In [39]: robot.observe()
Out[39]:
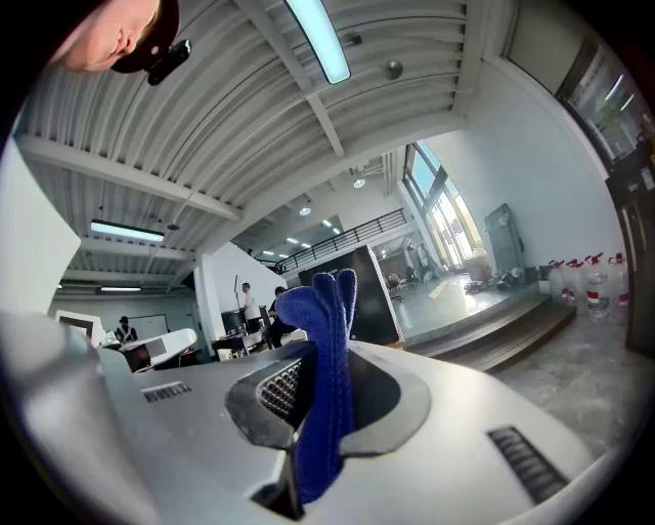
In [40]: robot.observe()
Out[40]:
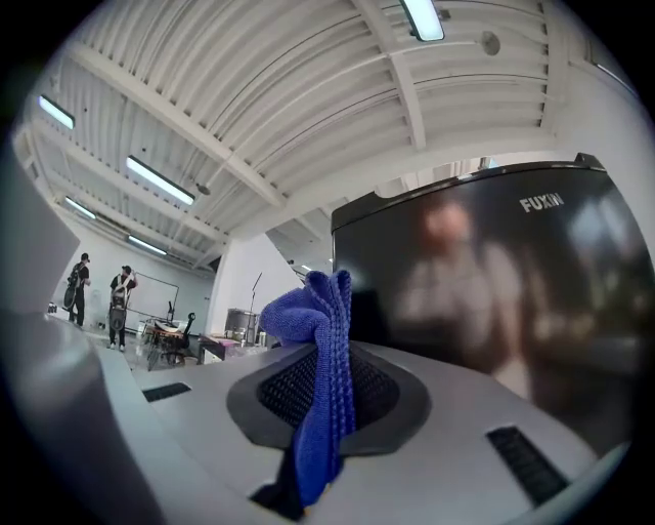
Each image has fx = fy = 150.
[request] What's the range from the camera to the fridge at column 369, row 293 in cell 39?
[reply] About 2.4 feet.
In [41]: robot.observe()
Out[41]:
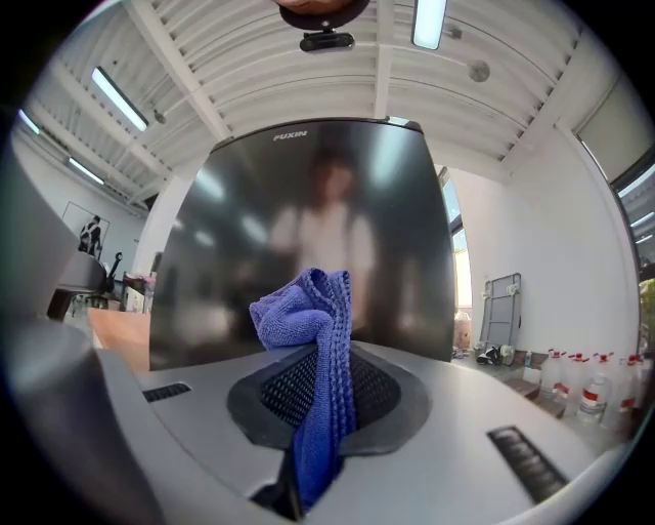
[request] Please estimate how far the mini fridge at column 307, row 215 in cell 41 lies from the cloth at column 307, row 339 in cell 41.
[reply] About 0.4 feet.
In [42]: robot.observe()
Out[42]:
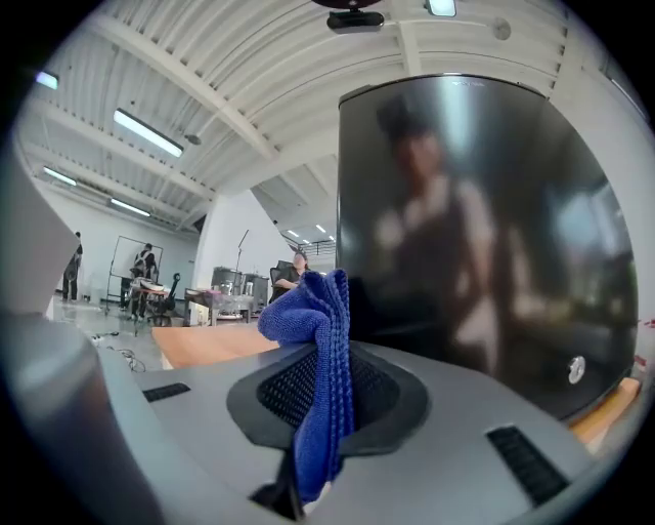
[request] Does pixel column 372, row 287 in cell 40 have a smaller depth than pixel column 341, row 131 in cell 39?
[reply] Yes.
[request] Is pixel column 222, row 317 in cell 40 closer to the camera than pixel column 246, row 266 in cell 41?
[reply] No.
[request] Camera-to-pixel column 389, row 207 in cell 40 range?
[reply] About 0.4 feet.
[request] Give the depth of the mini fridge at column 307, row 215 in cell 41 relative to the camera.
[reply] About 0.5 feet.
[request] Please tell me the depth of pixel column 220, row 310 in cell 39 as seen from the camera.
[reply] About 9.7 feet.
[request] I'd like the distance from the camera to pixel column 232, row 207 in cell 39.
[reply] About 7.3 feet.
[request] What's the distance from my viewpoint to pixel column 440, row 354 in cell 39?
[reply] About 3.9 feet.
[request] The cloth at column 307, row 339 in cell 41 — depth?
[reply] About 0.3 feet.
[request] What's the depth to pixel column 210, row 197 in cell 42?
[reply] About 8.3 feet.
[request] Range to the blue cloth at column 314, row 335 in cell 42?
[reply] About 0.3 feet.
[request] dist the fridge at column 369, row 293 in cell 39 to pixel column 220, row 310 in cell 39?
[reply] About 11.8 feet.
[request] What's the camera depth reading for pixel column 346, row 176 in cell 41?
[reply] About 0.5 feet.
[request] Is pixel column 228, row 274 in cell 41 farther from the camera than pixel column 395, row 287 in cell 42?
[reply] Yes.
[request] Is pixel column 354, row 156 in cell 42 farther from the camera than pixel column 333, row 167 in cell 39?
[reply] No.
